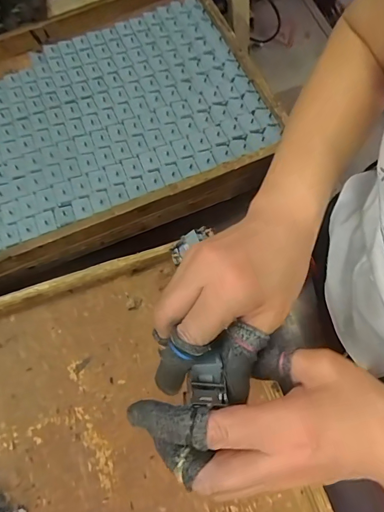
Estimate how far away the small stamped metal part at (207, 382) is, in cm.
23.6
